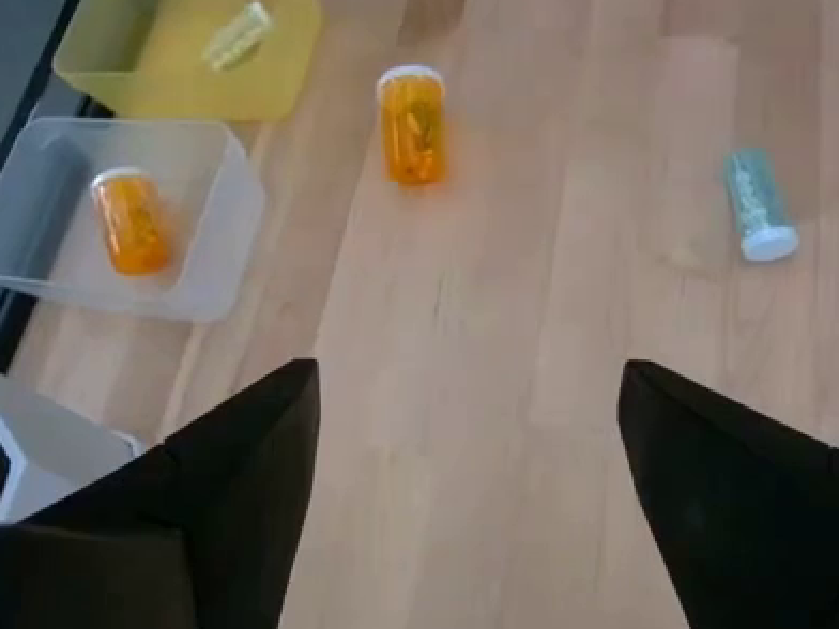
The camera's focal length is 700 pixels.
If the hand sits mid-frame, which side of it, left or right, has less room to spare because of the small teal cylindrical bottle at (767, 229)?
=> right
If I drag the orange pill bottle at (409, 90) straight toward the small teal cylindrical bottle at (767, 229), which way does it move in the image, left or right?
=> right
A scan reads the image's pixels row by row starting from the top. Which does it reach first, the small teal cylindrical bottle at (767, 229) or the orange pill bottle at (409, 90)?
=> the orange pill bottle
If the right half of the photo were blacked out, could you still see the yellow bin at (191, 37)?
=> yes
